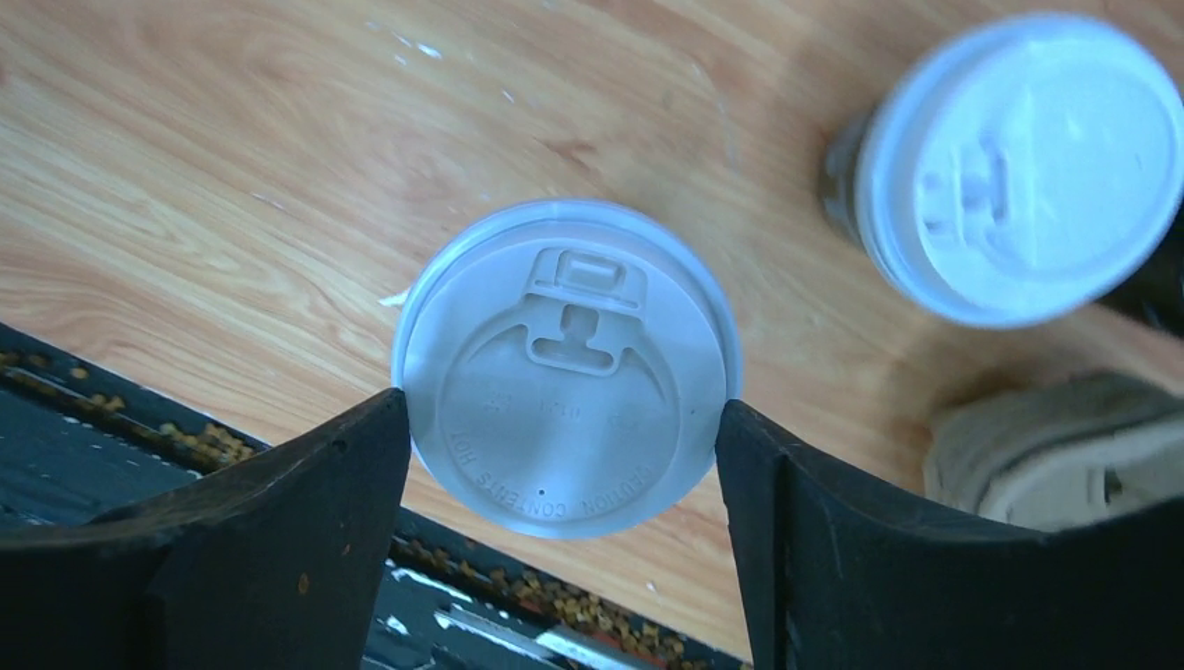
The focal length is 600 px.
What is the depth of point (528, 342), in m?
0.137
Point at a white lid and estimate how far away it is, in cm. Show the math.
Position in the image: (564, 366)
Edge pixels: (393, 369), (739, 369)
Size in the image = 739 - 393 = 346 px
True size ≈ 8.2 cm
Depth = focal length × true size / size in the image = 600 × 8.2 / 346 = 14.2 cm
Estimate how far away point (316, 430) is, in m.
0.114
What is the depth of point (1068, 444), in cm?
21.1
